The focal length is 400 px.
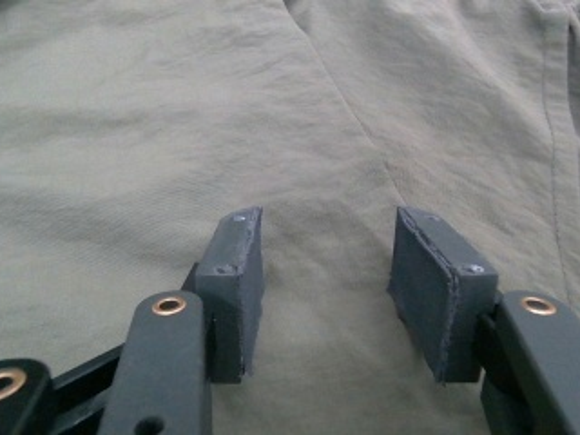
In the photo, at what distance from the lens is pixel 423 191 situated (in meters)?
0.15

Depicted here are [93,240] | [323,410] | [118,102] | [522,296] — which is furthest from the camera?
[118,102]

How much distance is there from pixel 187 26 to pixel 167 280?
136 millimetres

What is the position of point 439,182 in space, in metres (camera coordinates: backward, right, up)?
(-0.157, 0.060, 0.014)

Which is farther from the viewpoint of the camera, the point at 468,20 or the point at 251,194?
the point at 468,20

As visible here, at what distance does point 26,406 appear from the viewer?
0.161 feet

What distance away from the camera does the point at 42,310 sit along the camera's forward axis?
0.13 metres

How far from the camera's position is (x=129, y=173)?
0.16 metres

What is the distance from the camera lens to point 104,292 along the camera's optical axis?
134 mm

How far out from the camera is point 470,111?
169mm

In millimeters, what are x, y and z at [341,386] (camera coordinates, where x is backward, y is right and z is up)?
(-121, 16, -52)

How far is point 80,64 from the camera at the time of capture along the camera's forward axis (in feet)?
0.62

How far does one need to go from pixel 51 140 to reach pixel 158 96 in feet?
0.16

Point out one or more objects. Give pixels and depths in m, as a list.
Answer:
- cloth (325, 153): 0.162 m

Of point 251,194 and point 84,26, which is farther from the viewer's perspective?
point 84,26

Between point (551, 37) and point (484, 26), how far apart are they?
0.104 feet

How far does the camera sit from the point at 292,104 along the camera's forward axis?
6.86 inches

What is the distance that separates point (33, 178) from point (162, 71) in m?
0.07
